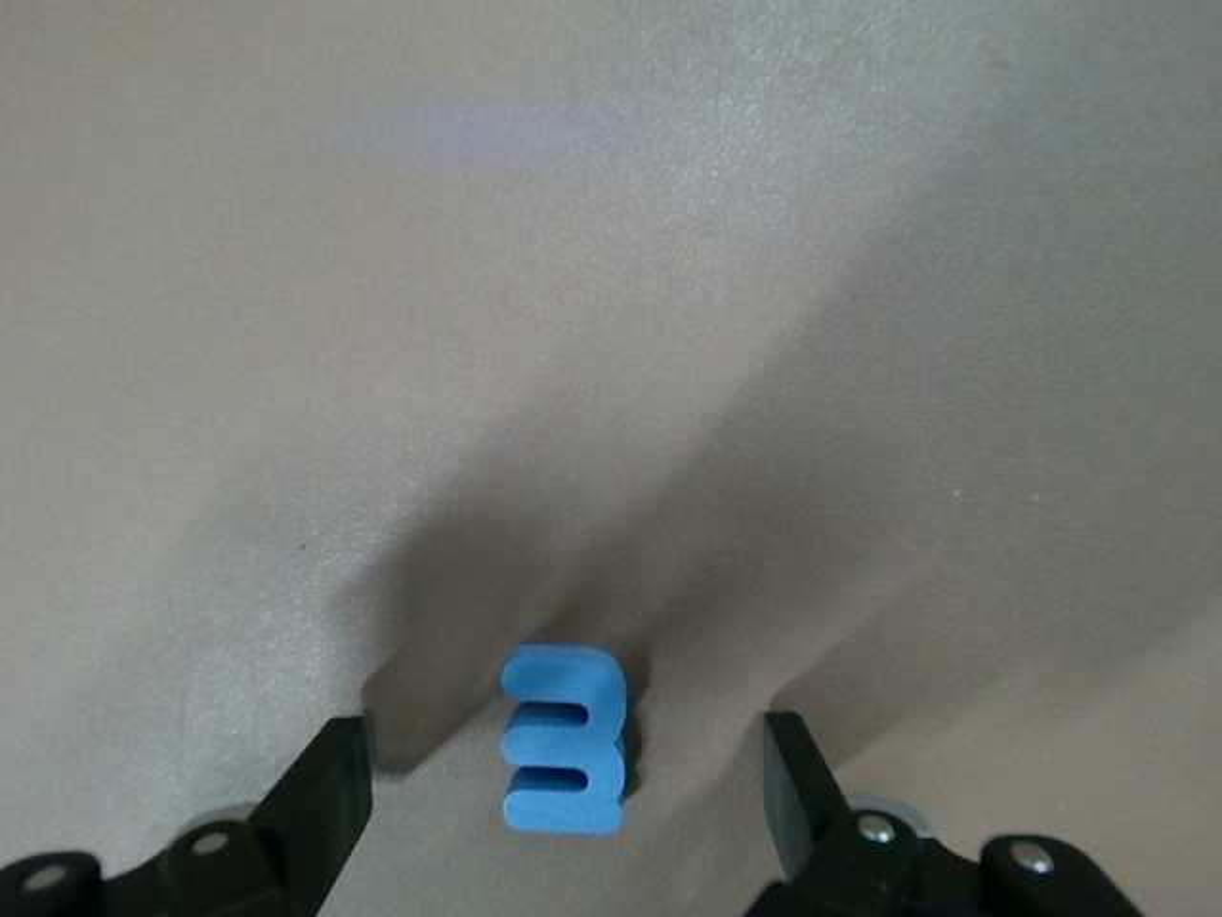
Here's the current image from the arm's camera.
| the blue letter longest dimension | 3.8 centimetres |
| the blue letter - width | 2.4 centimetres |
